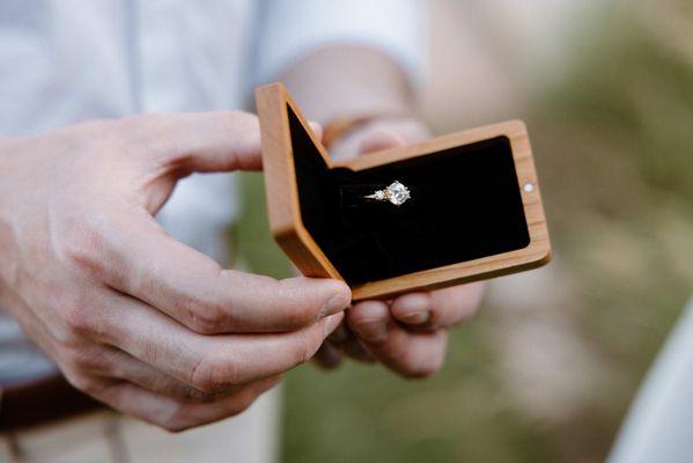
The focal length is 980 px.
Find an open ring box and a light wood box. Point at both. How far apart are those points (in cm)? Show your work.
Open ring box: pixel (413, 234), depth ≈ 32.9 cm
Light wood box: pixel (399, 283), depth ≈ 32.1 cm
Gap in the image plane ≈ 1.7 cm
Depth gap = 32.9 - 32.1 = 0.8 cm
Straight-line distance = √(gap in the image plane² + depth gap²) = √(1.7² + 0.8²) = 1.9 cm
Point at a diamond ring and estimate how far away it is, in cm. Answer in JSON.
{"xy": [391, 193], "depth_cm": 32.4}
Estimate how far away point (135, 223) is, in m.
0.28
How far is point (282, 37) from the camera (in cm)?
40.7
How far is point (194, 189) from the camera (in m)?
0.37
